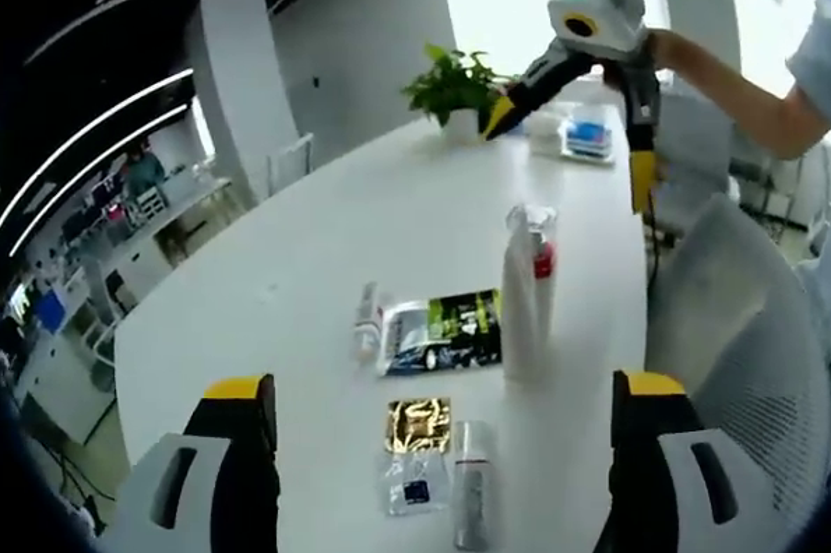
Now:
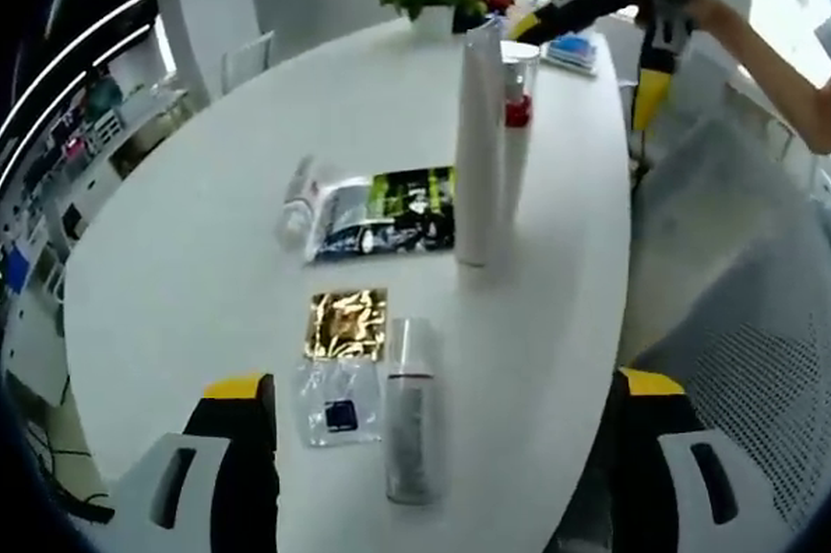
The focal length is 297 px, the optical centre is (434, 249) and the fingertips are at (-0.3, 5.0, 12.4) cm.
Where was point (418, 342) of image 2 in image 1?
[476, 438]
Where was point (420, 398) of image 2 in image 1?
[480, 477]
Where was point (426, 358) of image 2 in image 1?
[484, 448]
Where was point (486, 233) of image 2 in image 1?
[527, 357]
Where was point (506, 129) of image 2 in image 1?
[536, 281]
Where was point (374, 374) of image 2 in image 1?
[443, 462]
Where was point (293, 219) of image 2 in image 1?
[365, 341]
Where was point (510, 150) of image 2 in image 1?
[541, 291]
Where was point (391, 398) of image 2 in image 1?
[457, 478]
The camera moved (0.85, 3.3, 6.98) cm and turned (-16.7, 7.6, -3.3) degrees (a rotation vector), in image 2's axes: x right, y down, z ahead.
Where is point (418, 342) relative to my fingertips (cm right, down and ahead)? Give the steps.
Same point in image 1: (476, 438)
Lens distortion: too large to triangulate
Depth ~ 18.7 cm
Right of the camera ~ -1.1 cm
Down from the camera ~ 6.1 cm
From the fingertips = (right, down, depth) - fingertips = (-1.1, 6.1, 18.7) - (-0.3, 5.0, 12.4) = (-0.8, 1.1, 6.3) cm
If I closed now, would that point be between the fingertips? no
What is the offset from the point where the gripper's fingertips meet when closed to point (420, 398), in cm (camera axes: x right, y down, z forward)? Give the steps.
Same point in image 1: (480, 477)
Lens distortion: too large to triangulate
Depth ~ 15.9 cm
Right of the camera ~ -0.8 cm
Down from the camera ~ 8.8 cm
From the fingertips = (right, down, depth) - fingertips = (-0.8, 8.8, 15.9) - (-0.3, 5.0, 12.4) = (-0.5, 3.8, 3.5) cm
If I closed now, would that point be between the fingertips? no
